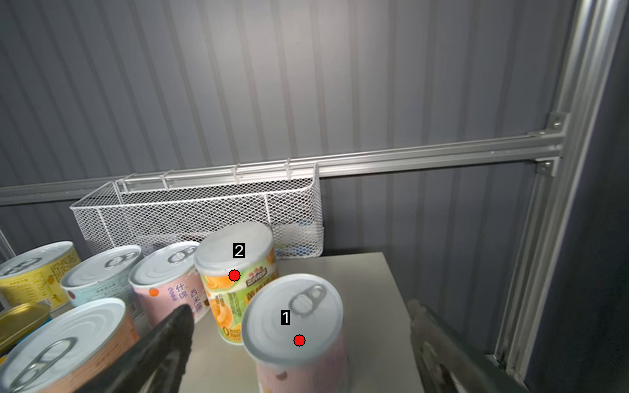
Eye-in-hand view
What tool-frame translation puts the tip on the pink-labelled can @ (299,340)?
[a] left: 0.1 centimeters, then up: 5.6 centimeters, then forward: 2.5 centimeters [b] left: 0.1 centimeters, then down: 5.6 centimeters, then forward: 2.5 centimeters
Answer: b
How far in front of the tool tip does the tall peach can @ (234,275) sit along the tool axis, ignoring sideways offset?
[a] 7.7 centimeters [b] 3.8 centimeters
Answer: a
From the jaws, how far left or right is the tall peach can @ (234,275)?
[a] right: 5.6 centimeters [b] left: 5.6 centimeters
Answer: b
